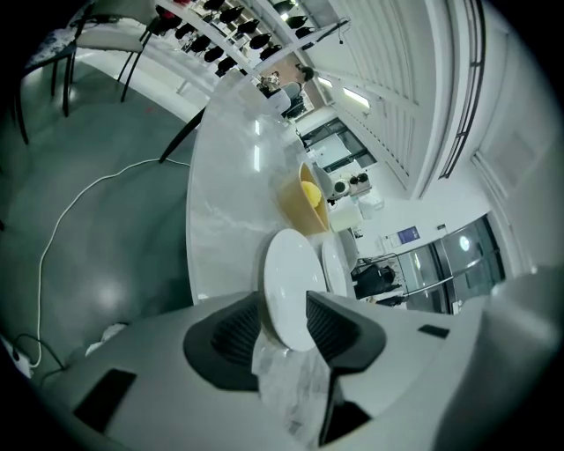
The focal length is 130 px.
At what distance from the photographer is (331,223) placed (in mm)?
510

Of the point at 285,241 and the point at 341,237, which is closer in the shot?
the point at 285,241

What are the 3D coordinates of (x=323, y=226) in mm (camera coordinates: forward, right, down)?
(205, 67, 0)

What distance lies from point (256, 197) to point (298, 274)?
107 millimetres

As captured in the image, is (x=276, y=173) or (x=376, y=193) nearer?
(x=276, y=173)

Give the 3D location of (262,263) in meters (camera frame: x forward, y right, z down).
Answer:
(0.130, -0.020, 0.037)

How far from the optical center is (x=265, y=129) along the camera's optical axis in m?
0.289

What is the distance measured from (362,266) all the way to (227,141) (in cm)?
310.7

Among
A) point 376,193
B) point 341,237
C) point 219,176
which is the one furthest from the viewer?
point 376,193

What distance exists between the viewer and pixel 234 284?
9.2cm

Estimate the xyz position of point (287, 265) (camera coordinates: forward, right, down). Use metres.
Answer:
(0.150, 0.007, 0.045)

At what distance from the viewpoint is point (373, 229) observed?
262.9 cm

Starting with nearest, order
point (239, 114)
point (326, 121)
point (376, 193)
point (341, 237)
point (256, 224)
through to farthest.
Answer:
1. point (256, 224)
2. point (239, 114)
3. point (341, 237)
4. point (376, 193)
5. point (326, 121)

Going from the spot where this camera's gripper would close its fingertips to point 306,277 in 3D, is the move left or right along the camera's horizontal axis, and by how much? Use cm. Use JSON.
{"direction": "right", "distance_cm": 2.5}

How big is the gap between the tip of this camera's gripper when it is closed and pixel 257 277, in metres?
0.031

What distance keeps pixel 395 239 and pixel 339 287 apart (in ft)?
9.995

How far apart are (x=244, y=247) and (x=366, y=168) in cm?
410.9

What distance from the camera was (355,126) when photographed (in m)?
3.642

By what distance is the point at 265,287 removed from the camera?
119 mm

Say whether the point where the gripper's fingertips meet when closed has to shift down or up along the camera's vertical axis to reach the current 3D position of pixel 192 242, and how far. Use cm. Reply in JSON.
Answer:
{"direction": "up", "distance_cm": 4.3}

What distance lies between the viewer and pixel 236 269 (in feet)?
0.321

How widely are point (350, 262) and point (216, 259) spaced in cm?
75.5

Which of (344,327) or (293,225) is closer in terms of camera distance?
(344,327)

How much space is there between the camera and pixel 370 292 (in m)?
1.492

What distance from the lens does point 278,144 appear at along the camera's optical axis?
0.321 m

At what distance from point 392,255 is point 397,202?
1.237 m

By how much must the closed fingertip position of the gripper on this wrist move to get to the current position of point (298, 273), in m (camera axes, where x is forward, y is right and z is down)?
(0.050, 0.013, 0.005)
